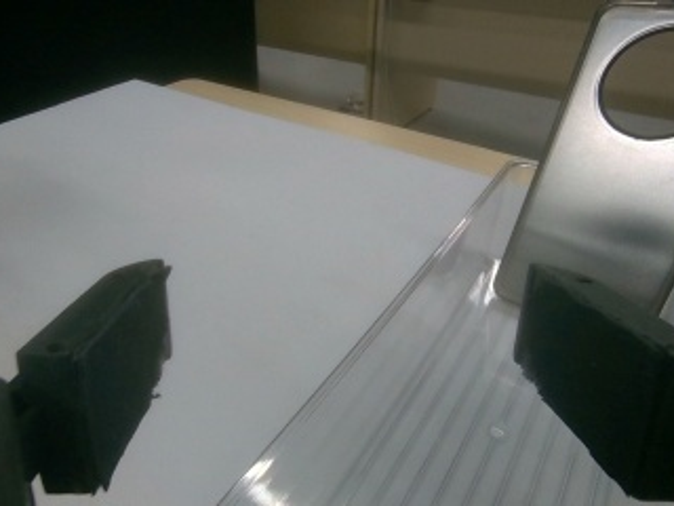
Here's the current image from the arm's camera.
From the white desk @ (116, 201) to the metal plate @ (605, 178) it is 13.8 in.
The estimated depth of the metal plate @ (605, 178) from the camera is 9.7 in.
The distance from the camera to the white desk @ (116, 201) is 14.8 in.
Looking at the surface at (53, 133) and the surface at (464, 382), what sits nearer the lens is the surface at (464, 382).
In this image, the depth of the surface at (415, 161) is roughly 17.0 in.
The estimated depth of the surface at (32, 441) from the camera is 2.4 in.
Measured from the camera, the surface at (281, 85) is 102.9 in away.
The estimated distance from the surface at (415, 161) to the surface at (424, 102) is 73.8 in.
